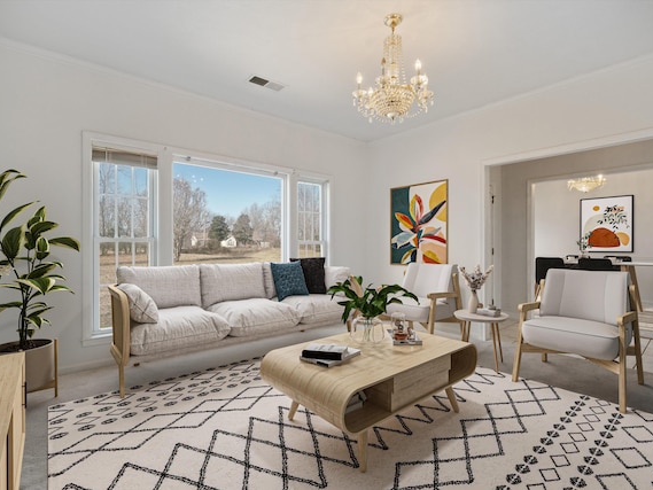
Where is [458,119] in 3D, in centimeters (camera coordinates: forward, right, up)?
(465, 169, 161)

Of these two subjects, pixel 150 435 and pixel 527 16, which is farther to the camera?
pixel 527 16

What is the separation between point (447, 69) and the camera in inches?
135

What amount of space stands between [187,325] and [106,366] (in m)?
1.16

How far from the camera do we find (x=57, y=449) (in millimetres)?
1917

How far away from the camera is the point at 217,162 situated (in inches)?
167

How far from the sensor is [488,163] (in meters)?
4.37

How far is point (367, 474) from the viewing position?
1.74 metres

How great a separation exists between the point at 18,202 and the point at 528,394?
4331 mm

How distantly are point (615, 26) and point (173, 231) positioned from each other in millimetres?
4321

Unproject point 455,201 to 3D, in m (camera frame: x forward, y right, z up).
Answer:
(4.69, 1.66, 0.56)

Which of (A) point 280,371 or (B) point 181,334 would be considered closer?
(A) point 280,371

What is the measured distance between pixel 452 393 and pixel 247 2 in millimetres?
2962

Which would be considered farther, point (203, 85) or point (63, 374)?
point (203, 85)

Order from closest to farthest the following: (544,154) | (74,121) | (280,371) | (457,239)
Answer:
(280,371) → (74,121) → (544,154) → (457,239)

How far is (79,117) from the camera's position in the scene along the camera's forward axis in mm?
3233

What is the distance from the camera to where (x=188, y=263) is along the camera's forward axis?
4.16m

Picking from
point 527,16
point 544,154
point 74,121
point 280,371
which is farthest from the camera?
point 544,154

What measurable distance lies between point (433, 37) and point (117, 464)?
11.5ft

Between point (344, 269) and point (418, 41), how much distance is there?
8.13ft

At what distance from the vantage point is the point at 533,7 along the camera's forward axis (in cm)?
252

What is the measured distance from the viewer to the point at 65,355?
10.3 ft

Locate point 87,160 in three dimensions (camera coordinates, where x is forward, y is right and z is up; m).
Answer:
(3.27, -2.20, 0.78)
